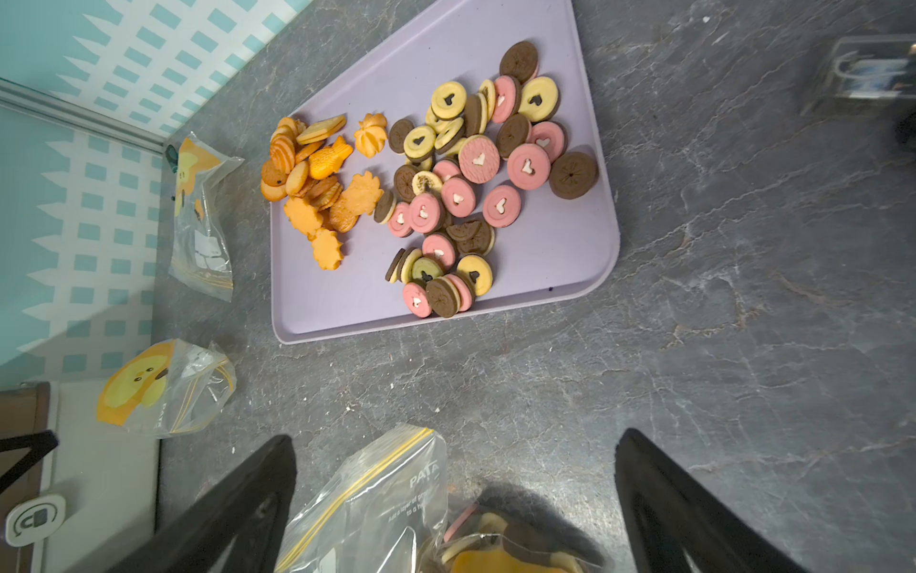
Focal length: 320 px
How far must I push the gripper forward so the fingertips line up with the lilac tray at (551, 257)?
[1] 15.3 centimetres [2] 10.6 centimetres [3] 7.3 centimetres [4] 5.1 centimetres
1
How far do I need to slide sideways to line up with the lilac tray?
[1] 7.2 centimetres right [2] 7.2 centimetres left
1
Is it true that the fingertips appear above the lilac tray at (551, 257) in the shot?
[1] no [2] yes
1
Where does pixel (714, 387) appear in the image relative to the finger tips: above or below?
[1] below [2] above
2
